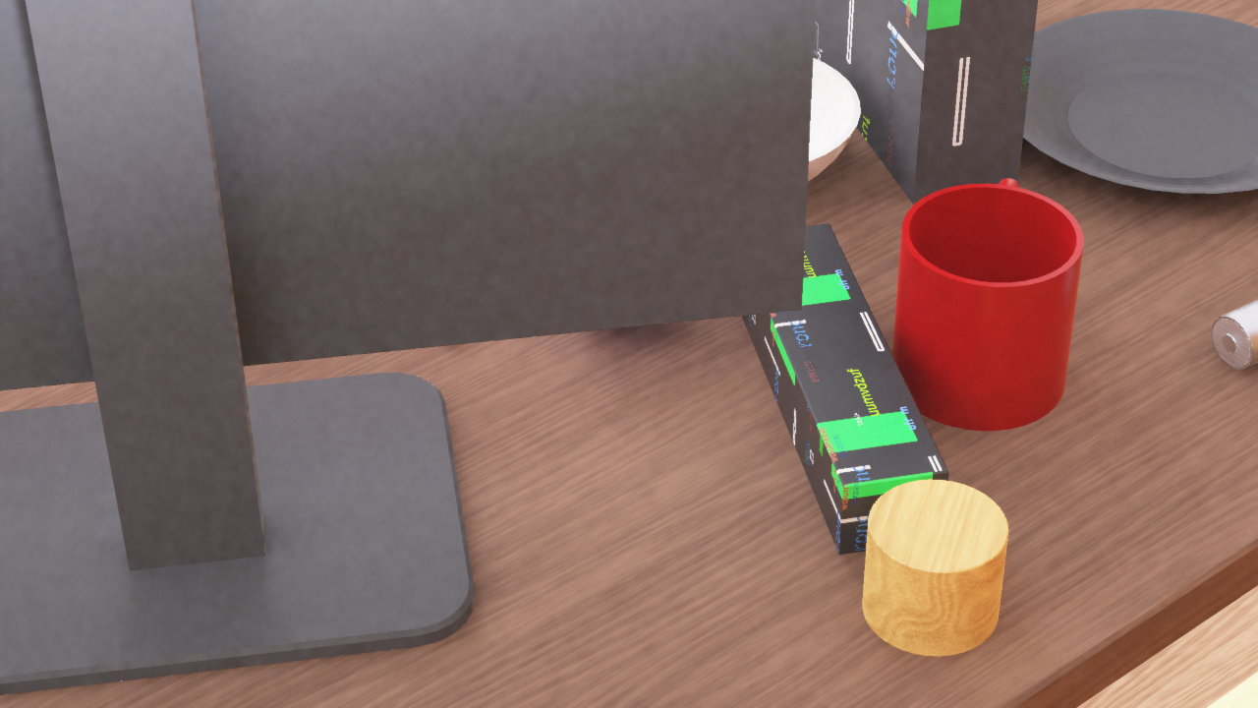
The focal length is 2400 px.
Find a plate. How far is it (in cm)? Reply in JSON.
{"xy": [1148, 99], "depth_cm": 126.8}
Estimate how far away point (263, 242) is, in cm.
92.2
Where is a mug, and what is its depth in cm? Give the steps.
Location: (982, 326)
Endpoints: (977, 430), (996, 184)
Size in the image = √((996 - 977)² + (430 - 184)²) = 247 px
Real size ≈ 11.1 cm
Depth = focal length × real size / size in the image = 2400 × 11.1 / 247 = 107.9 cm
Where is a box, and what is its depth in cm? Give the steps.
Location: (842, 394)
Endpoints: (782, 413), (895, 360)
Size in the image = √((895 - 782)² + (413 - 360)²) = 125 px
Real size ≈ 5.6 cm
Depth = focal length × real size / size in the image = 2400 × 5.6 / 125 = 107.5 cm
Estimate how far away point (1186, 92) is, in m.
1.273
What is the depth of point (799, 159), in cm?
93.8
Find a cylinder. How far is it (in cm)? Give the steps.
Location: (934, 566)
Endpoints: (929, 655), (941, 480)
Size in the image = √((941 - 929)² + (655 - 480)²) = 175 px
Real size ≈ 7.0 cm
Depth = focal length × real size / size in the image = 2400 × 7.0 / 175 = 96.0 cm
